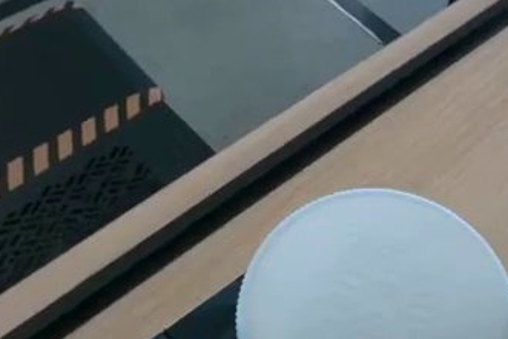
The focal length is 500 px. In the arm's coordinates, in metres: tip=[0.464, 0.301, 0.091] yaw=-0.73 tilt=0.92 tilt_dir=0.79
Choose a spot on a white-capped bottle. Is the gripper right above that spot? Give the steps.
White-capped bottle: at (378, 327)
Spot straight below the gripper: (359, 292)
Gap right in the image ≈ -0.002 m
Gap up in the image ≈ -0.018 m
Image right, in the arm's axes = (cos(yaw), sin(yaw)) = (cos(-0.73), sin(-0.73)) = (0.745, -0.667)
Image up, in the arm's axes = (-sin(yaw), cos(yaw)) = (0.667, 0.745)
Move = gap right × image right + gap up × image up = -0.002 × (0.745, -0.667) + (-0.018) × (0.667, 0.745) = (-0.013, -0.012) m
New position = tip + move = (0.464, 0.301) + (-0.013, -0.012) = (0.451, 0.289) m
Length of the move = √((-0.013)² + (-0.012)²) = 0.018 m
Lined up (within 0.02 m)? 0.018 < 0.02, so yes
